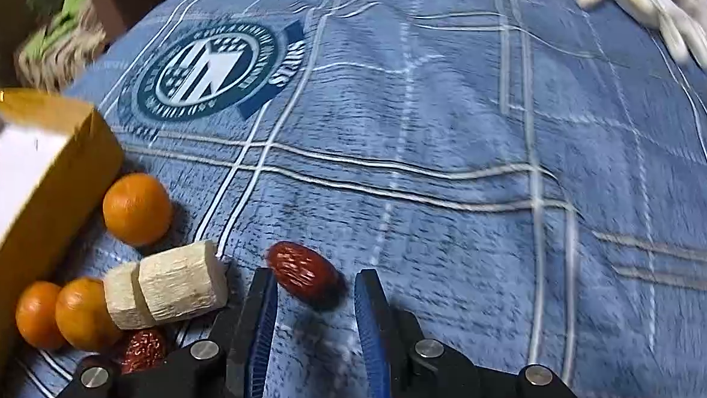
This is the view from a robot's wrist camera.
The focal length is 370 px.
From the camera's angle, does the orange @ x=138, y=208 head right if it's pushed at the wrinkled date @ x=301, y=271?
Yes
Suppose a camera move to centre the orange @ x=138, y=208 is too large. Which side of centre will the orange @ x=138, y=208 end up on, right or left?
Right
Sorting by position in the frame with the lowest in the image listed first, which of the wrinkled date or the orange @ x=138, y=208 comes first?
The wrinkled date
